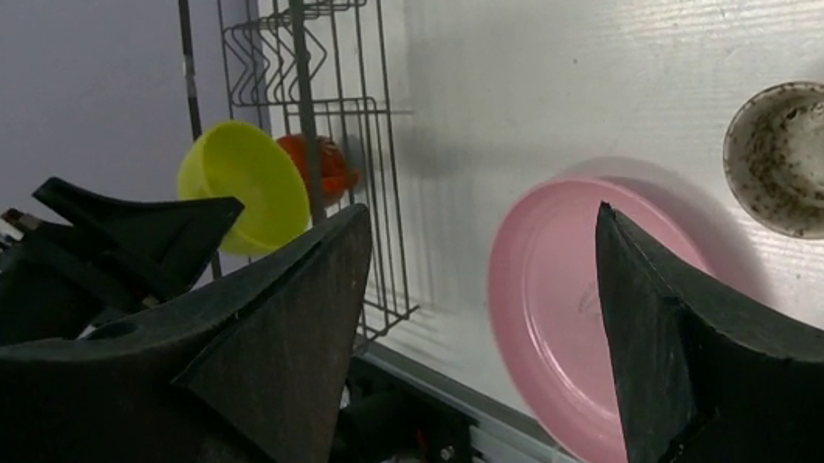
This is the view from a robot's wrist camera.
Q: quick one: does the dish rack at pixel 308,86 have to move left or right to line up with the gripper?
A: right
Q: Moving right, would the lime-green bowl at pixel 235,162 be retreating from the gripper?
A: no
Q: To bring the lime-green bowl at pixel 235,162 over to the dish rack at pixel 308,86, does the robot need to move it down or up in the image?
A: up
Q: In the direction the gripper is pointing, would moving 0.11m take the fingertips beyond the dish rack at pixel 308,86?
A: no
